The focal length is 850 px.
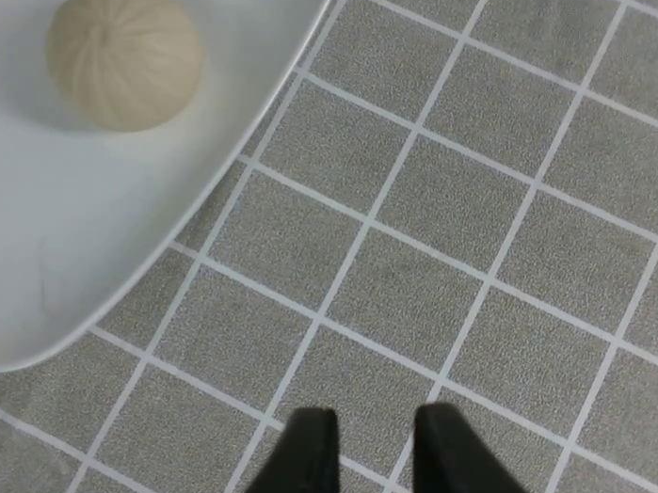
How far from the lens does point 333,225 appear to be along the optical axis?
12.21 inches

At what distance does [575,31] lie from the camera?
32.1 centimetres

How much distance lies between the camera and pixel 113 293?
0.950ft

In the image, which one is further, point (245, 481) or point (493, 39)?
point (493, 39)

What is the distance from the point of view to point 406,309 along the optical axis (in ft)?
0.993

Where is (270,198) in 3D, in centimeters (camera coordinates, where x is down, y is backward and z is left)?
(-1.8, -31.3, 2.1)

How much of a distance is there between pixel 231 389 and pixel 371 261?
68mm

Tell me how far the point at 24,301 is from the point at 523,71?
0.657 feet

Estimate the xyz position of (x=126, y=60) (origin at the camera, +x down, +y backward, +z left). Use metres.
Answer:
(-0.061, -0.284, 0.067)

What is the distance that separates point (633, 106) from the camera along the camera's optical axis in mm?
314

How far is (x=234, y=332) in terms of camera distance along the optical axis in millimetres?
304

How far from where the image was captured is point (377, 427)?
0.295m

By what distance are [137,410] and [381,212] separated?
112mm

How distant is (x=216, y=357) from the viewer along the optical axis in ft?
0.992

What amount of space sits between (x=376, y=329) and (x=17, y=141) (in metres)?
0.150

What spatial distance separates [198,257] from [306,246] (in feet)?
0.130

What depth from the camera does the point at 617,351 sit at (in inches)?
11.65

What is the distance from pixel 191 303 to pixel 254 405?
0.043 meters

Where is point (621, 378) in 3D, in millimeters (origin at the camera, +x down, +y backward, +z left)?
(46, -294, -101)
